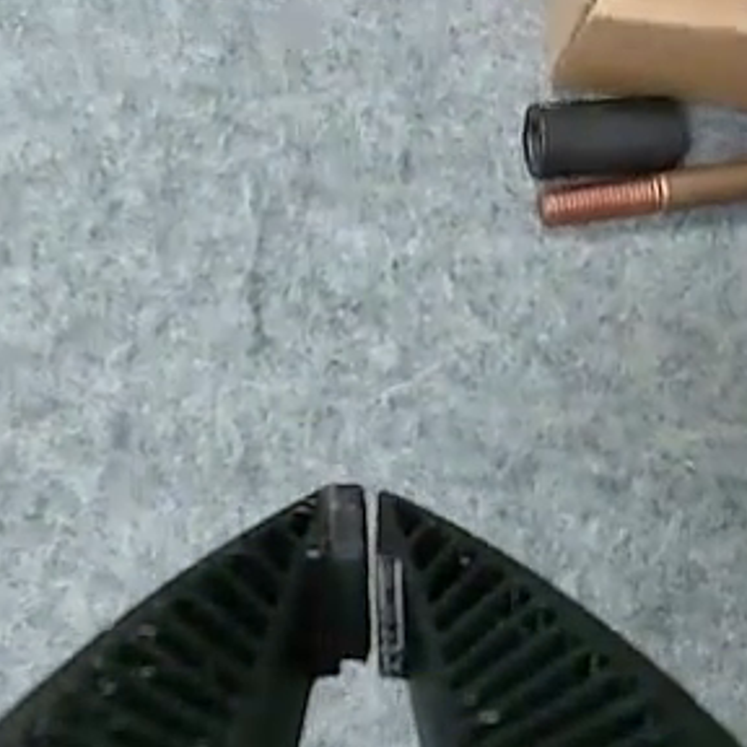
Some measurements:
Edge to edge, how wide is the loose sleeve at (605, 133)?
0.7 inches

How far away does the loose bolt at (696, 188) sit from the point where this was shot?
10.9 inches

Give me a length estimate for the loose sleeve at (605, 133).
1.6 inches

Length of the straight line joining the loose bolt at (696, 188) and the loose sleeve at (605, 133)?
1.0 inches

